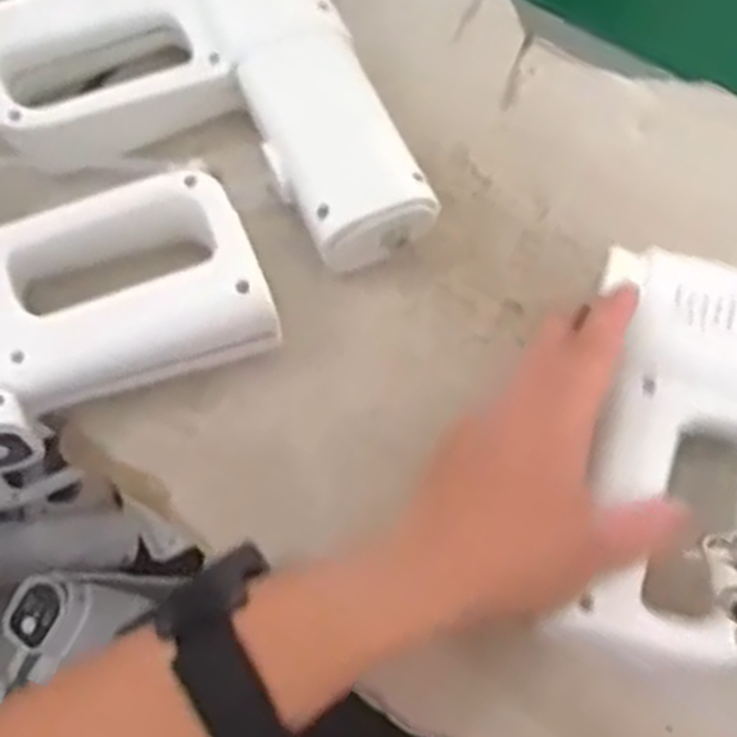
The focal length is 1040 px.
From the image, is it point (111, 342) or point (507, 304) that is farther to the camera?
point (507, 304)

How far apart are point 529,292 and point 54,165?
9.99 inches

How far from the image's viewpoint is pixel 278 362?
51.3 cm

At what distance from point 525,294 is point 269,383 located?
0.137 meters

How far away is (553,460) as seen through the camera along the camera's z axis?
0.416m

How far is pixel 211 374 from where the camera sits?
506 mm

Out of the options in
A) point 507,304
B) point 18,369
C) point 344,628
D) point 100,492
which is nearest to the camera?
point 344,628

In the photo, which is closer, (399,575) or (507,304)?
(399,575)

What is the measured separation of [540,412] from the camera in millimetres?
424

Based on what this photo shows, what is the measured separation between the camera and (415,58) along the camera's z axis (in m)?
0.567

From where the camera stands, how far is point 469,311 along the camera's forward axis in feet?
1.722

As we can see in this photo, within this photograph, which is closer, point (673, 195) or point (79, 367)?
point (79, 367)

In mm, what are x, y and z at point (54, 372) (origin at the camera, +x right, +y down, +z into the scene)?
(-140, 1, 467)

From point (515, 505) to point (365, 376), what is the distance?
12.8cm

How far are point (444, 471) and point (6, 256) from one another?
0.230m

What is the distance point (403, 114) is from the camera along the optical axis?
0.551 m

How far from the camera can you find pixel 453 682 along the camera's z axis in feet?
1.502

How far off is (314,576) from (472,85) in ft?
0.959

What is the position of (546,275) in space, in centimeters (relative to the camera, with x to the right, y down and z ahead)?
(9.1, -4.8, 53.0)

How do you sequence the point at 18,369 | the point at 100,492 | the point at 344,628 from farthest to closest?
the point at 100,492, the point at 18,369, the point at 344,628

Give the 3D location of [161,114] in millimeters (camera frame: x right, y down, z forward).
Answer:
(-107, -132, 534)

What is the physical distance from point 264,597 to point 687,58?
64.5 cm

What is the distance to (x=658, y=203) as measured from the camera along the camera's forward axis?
0.540 metres
